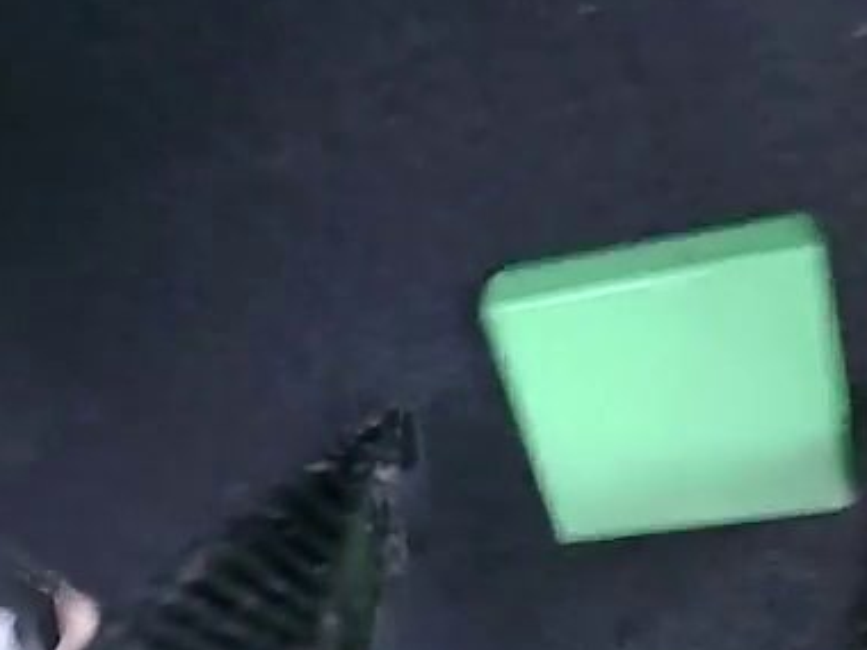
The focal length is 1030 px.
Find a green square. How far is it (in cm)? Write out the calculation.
Position in the image: (669, 370)
Endpoints: (510, 406), (842, 358)
Size in pixels = √((842 - 510)² + (406 - 358)²) = 335 px
True size ≈ 3.8 cm
Depth = focal length · true size / size in pixels = 1030 · 3.8 / 335 = 11.7 cm
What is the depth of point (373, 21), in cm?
10.9
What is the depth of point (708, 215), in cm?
11.6
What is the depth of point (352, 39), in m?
0.11
